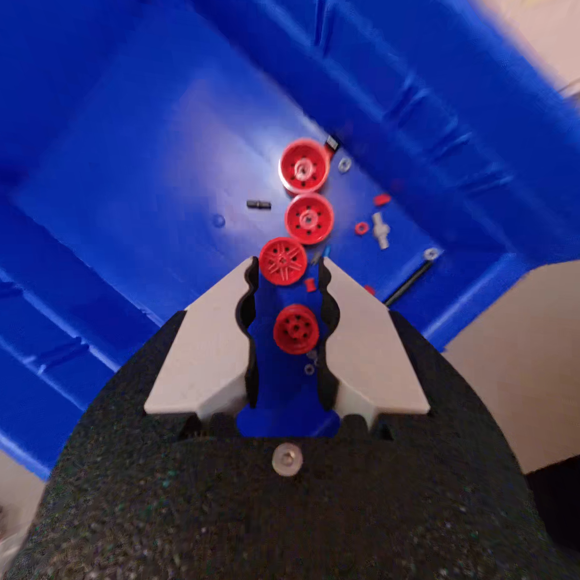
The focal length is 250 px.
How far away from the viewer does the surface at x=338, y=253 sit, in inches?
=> 7 in
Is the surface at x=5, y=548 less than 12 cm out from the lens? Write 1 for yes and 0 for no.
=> 0
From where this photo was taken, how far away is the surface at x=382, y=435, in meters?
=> 0.06 m
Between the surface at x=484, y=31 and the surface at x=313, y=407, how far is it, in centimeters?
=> 19 cm
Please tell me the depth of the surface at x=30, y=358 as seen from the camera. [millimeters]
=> 123 mm
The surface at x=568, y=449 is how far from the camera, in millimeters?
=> 197 mm
